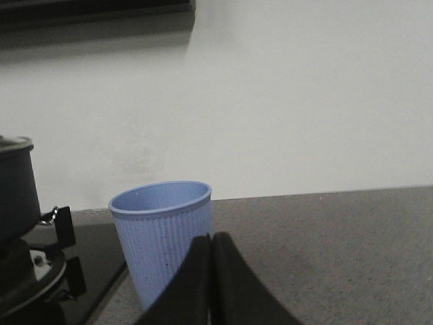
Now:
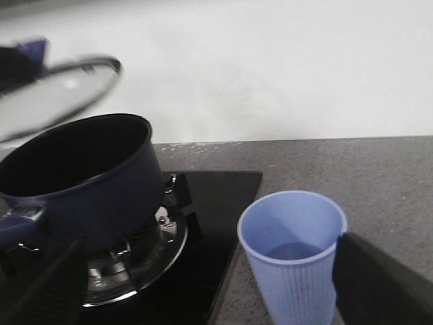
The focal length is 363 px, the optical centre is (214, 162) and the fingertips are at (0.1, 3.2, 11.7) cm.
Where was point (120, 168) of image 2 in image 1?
out of view
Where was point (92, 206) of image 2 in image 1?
out of view
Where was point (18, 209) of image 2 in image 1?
out of view
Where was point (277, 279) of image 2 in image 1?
[145, 238]
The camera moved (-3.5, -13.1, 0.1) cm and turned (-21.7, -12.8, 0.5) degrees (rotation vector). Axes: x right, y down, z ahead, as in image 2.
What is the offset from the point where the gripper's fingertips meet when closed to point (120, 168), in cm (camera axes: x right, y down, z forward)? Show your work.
Same point in image 1: out of view, so can't triangulate
Depth by eye ≈ 33.4 cm
Right of the camera = (x − centre x) × depth / focal length = (120 − 214) × 33.4 / 363 = -8.6 cm
Down from the camera = (y − centre y) × depth / focal length = (168 − 162) × 33.4 / 363 = 0.6 cm
From the fingertips = (right, down, depth) − fingertips = (-8.6, 0.6, 33.4) − (0.1, 3.2, 11.7) = (-8.7, -2.6, 21.7) cm
Between the fingers? no
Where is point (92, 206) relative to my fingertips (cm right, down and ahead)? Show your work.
Same point in image 1: out of view, so can't triangulate
Depth by eye ≈ 33.2 cm
Right of the camera ≈ -11.0 cm
Down from the camera ≈ 4.1 cm
From the fingertips = (right, down, depth) − fingertips = (-11.0, 4.1, 33.2) − (0.1, 3.2, 11.7) = (-11.1, 0.9, 21.5) cm
Between the fingers? no
